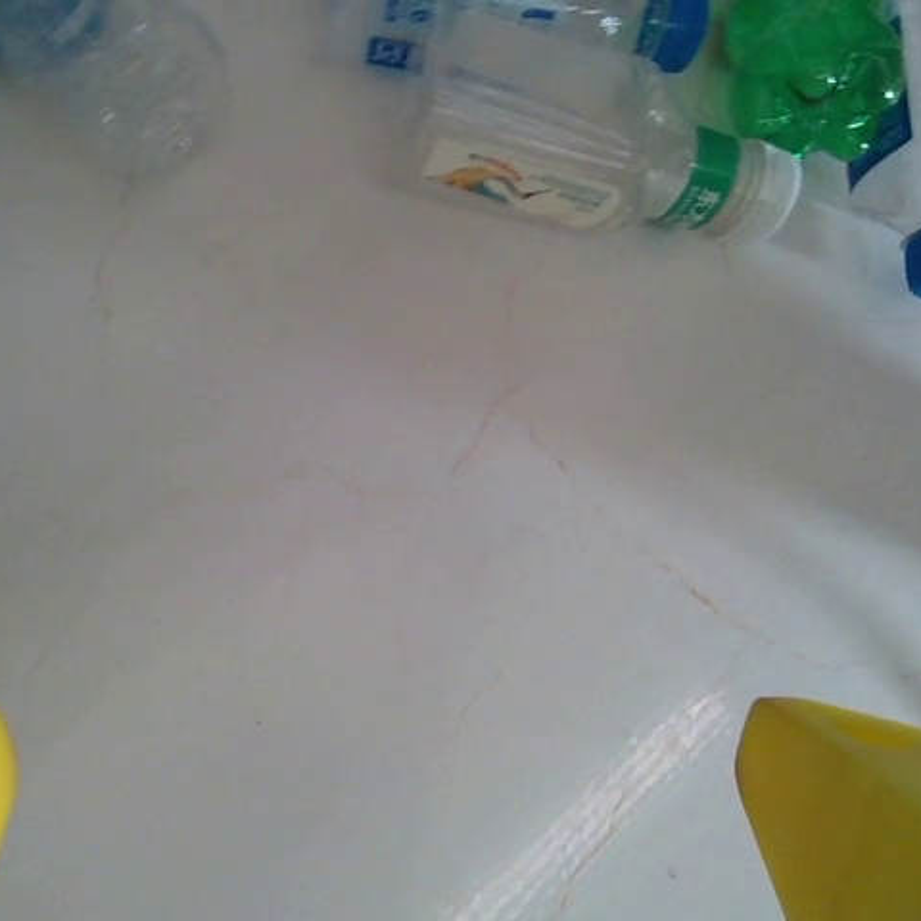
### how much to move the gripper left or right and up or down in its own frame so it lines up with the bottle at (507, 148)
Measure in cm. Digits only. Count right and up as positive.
(5.0, 5.5)

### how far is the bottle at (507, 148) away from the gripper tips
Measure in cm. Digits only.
24.1

